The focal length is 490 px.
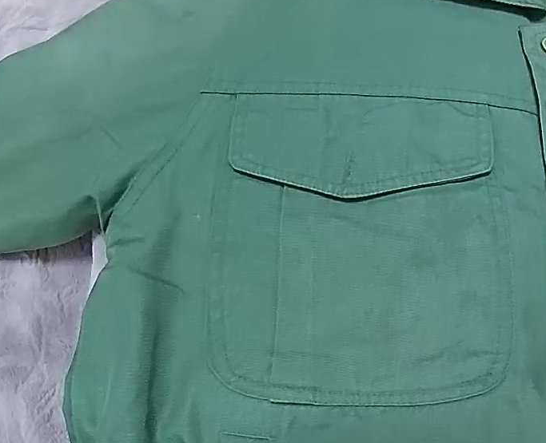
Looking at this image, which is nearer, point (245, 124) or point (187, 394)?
point (187, 394)

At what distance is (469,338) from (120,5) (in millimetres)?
358

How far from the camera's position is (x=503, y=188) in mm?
234

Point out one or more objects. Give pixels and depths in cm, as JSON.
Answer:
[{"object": "green jacket", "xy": [398, 310], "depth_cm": 21.7}]

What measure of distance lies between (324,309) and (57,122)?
0.763 ft

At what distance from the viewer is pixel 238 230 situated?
10.31 inches

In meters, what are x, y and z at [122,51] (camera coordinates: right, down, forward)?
(-0.112, -0.129, 0.339)

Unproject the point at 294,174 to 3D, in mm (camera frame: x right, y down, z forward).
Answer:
(11, -25, 265)

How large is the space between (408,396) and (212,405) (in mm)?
93

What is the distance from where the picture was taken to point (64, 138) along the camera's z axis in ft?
1.04

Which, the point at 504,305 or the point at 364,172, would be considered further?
the point at 364,172

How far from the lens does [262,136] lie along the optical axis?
28.1 cm

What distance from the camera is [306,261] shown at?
24.5cm

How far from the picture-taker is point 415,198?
24.3 cm

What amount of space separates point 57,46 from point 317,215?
0.912ft

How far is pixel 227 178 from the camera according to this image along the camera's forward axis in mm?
277

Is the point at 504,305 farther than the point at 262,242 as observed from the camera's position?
No

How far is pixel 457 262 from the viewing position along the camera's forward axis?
8.69 inches
